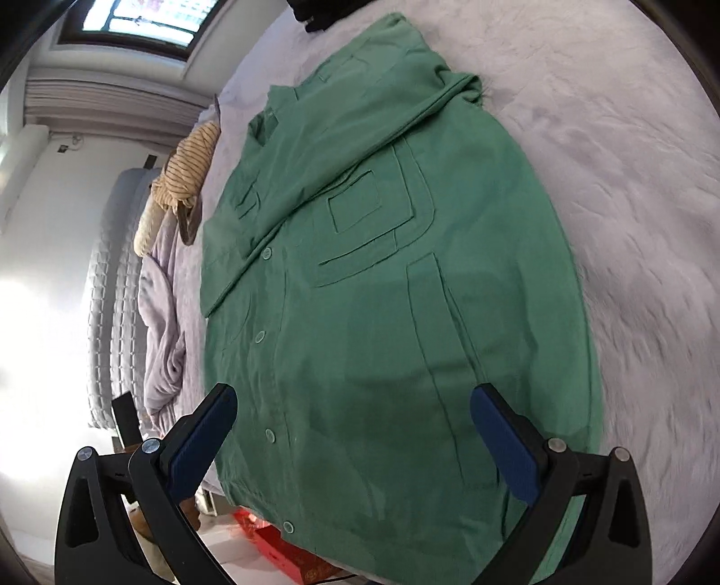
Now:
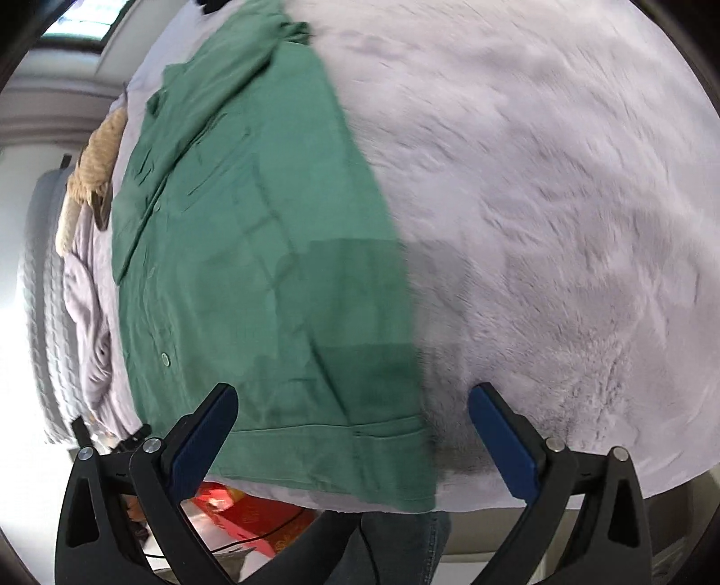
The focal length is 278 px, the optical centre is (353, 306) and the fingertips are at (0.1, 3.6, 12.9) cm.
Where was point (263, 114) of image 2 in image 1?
[435, 193]
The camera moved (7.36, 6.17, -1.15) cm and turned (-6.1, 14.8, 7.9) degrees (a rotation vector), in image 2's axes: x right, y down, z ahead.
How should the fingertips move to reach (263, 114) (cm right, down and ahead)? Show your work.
In image 1: (435, 193)
Lens distortion: too large to triangulate
Depth by eye ≈ 18.2 cm
Right of the camera ≈ -7.6 cm
Down from the camera ≈ -16.1 cm
Offset = (right, down, depth) - fingertips = (-7.6, -16.1, 18.2) - (0.1, 3.6, 12.9) = (-7.7, -19.7, 5.3) cm
Between the fingers? no
